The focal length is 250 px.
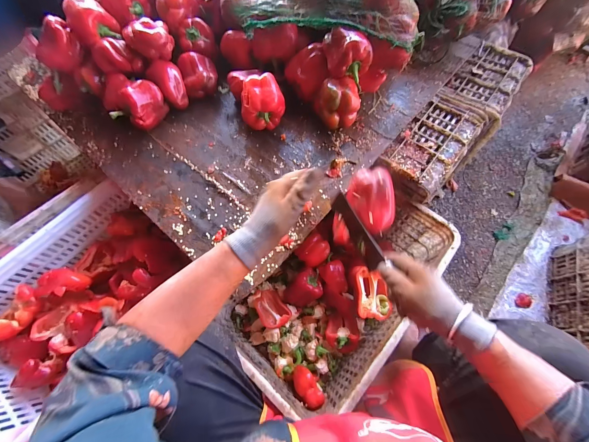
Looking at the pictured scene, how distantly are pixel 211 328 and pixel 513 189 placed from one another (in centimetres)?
115.0

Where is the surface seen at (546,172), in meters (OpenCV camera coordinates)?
(0.983, -0.189, 0.976)

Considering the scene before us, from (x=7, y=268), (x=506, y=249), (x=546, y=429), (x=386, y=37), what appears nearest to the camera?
(x=546, y=429)

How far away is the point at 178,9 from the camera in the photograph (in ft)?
1.99

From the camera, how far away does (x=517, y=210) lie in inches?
35.94

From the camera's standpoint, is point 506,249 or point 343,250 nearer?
point 343,250

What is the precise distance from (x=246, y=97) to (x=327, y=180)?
9.79 inches

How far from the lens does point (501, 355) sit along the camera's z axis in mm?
281

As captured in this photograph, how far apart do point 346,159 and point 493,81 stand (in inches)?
21.10

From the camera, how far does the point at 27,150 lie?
0.92 meters

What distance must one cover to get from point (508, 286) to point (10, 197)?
157.5 cm

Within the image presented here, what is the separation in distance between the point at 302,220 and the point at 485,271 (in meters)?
0.70

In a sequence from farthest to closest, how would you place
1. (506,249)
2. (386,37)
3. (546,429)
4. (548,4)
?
(548,4), (506,249), (386,37), (546,429)

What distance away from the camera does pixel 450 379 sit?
1.305 feet

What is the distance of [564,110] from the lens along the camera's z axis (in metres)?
1.12

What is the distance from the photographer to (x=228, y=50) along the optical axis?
64.2 cm

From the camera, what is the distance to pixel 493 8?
2.016 feet

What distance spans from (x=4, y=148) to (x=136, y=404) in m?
1.15

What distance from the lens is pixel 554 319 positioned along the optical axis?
0.73 m

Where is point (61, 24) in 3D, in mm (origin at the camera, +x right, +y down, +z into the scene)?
(-533, -449, 573)

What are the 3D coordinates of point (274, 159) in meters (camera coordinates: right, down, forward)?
(-0.046, -0.140, 0.574)

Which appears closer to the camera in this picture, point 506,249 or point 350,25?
point 350,25

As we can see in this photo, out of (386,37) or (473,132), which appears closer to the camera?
(386,37)
